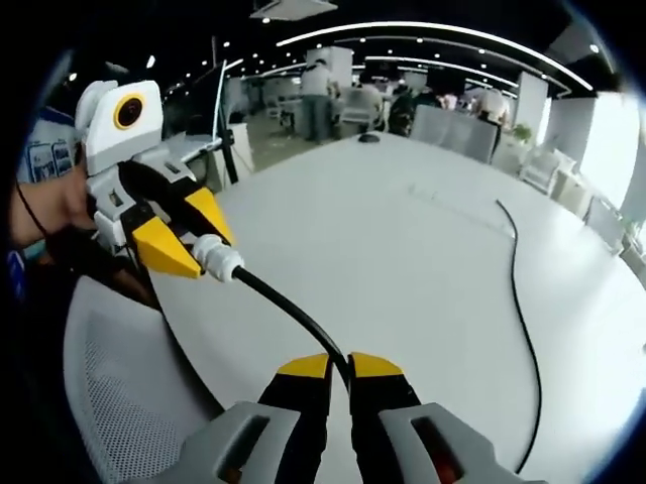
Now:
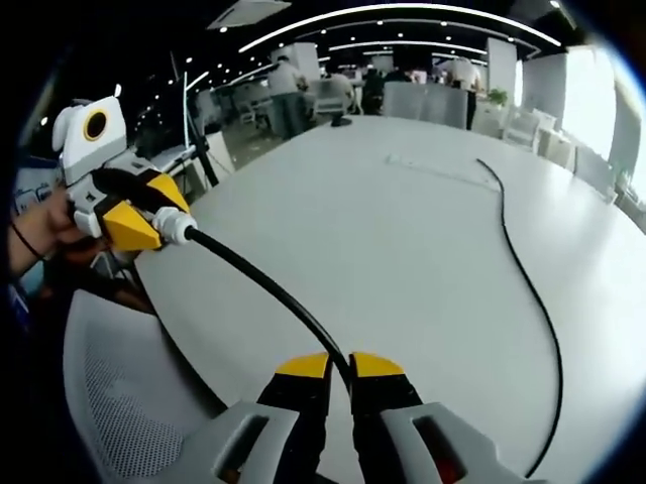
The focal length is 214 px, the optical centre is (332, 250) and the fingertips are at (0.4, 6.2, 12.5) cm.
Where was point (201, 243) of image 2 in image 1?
[242, 280]
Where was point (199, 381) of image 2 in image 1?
[198, 382]
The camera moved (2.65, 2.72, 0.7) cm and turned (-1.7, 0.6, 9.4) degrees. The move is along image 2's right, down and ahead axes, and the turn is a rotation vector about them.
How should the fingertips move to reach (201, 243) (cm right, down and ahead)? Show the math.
Match in image 1: (242, 280)
Lens distortion: too large to triangulate
Depth ≈ 10.0 cm
Right of the camera ≈ -7.1 cm
Down from the camera ≈ -0.4 cm
From the fingertips = (right, down, depth) - fingertips = (-7.1, -0.4, 10.0) - (0.4, 6.2, 12.5) = (-7.5, -6.6, -2.5) cm
Would closing now pinch that exact spot? no
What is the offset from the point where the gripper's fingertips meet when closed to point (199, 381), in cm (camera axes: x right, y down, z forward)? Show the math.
Match in image 1: (198, 382)
Lens distortion: too large to triangulate
Depth ≈ 19.5 cm
Right of the camera ≈ -17.0 cm
Down from the camera ≈ 16.8 cm
From the fingertips = (right, down, depth) - fingertips = (-17.0, 16.8, 19.5) - (0.4, 6.2, 12.5) = (-17.4, 10.6, 7.0) cm
Would closing now pinch that exact spot? no
